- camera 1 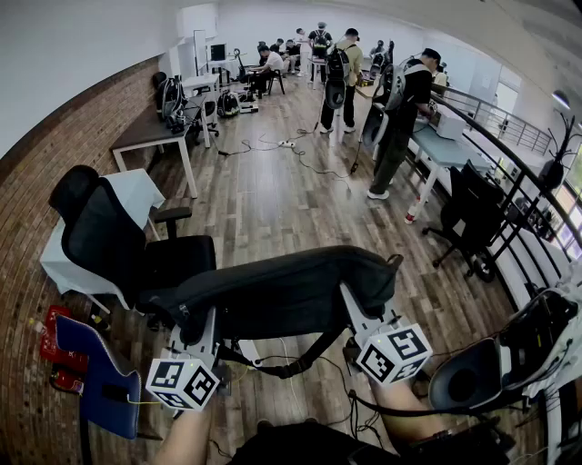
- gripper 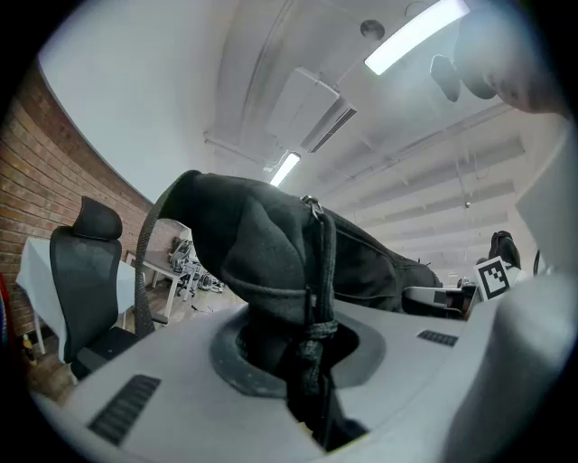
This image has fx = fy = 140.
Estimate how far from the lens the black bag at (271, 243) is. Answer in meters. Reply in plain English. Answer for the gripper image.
It's about 0.08 meters away.

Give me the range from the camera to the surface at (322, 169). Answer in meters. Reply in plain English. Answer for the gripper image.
Its depth is about 2.73 meters.

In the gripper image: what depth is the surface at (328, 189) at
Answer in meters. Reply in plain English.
I'd say 3.23 meters.

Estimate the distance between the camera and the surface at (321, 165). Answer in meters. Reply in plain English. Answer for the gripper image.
Around 2.62 meters.

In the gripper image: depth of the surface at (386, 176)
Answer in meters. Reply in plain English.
It's 2.41 meters away.

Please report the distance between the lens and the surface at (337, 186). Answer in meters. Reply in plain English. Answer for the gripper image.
The depth is 3.02 meters.

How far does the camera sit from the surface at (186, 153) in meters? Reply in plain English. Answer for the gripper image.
That's 1.49 meters.

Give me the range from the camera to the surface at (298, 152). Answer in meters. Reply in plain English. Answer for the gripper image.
Looks like 1.97 meters.

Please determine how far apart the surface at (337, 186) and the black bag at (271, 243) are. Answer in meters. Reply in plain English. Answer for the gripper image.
Estimated: 3.32 meters.

